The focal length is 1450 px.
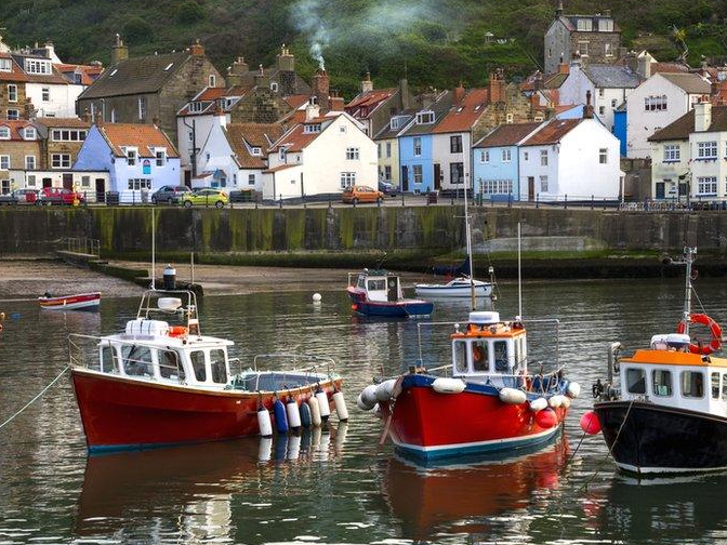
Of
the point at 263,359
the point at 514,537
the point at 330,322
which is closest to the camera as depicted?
the point at 514,537

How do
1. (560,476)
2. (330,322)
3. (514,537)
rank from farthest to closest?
1. (330,322)
2. (560,476)
3. (514,537)

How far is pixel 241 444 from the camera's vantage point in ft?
109

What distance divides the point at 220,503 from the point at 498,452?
263 inches

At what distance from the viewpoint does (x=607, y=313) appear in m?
58.8

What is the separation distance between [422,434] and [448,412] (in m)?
0.72

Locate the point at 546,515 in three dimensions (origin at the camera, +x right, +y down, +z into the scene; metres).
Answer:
(3.40, 4.50, 27.01)

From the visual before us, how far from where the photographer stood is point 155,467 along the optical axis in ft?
102

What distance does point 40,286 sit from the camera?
231 ft

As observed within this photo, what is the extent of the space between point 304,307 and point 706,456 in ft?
117

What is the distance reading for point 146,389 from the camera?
31.4m

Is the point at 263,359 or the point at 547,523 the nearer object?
the point at 547,523

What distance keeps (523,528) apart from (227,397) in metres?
8.93

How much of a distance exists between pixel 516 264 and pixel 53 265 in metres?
25.1

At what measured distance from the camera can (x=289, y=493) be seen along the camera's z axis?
94.4 feet

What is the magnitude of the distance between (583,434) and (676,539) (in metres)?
8.44

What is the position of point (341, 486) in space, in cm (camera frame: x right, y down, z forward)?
(-45, 430, 2930)

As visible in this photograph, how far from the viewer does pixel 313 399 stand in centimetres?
3475

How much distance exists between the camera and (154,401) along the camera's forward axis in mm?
31677

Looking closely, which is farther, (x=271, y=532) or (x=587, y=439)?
(x=587, y=439)

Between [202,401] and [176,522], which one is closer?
[176,522]

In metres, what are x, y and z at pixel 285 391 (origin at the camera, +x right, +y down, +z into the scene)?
(-1.85, 2.82, 34.34)

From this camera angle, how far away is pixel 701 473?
29351mm
